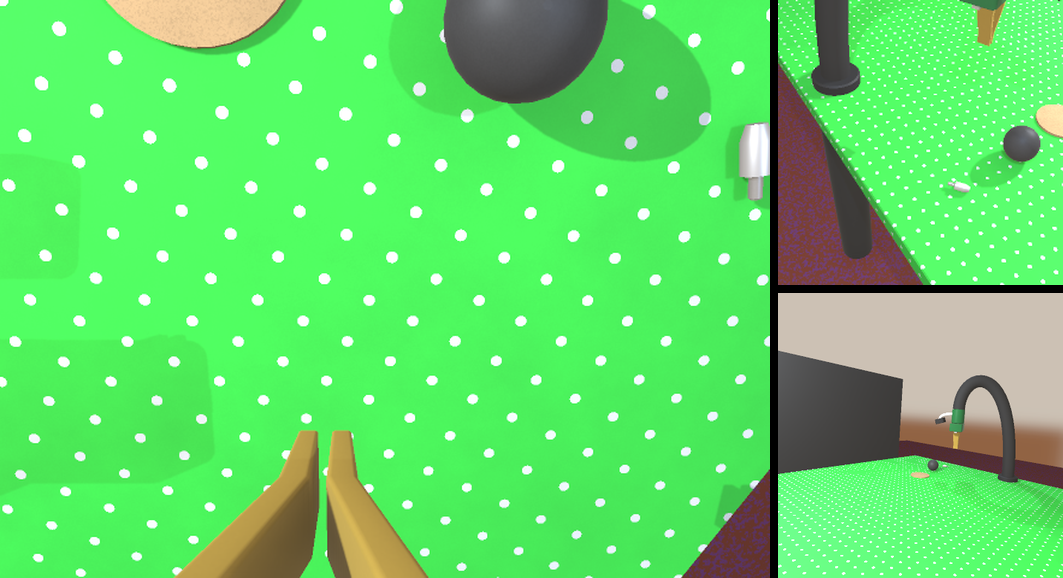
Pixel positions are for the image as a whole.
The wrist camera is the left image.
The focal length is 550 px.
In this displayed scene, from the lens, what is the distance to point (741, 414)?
0.926 feet

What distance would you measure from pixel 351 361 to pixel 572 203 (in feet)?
0.41

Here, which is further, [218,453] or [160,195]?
[218,453]

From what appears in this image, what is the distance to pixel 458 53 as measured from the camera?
0.633ft

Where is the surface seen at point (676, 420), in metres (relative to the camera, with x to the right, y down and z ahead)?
(0.149, 0.067, 0.282)

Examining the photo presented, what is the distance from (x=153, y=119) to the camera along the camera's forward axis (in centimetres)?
23.1

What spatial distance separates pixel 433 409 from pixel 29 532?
0.22 meters

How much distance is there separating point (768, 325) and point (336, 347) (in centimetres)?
21.0

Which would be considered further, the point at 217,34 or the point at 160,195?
the point at 160,195

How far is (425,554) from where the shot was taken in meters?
0.30

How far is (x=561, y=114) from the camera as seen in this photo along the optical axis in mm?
236

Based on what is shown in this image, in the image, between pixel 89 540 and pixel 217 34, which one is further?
pixel 89 540

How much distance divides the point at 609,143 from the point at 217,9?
17.1 cm

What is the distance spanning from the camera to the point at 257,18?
218 mm

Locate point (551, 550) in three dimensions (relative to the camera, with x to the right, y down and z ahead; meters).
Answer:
(0.092, 0.144, 0.304)

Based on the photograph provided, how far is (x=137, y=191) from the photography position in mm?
240

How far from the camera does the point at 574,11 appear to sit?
0.17 metres
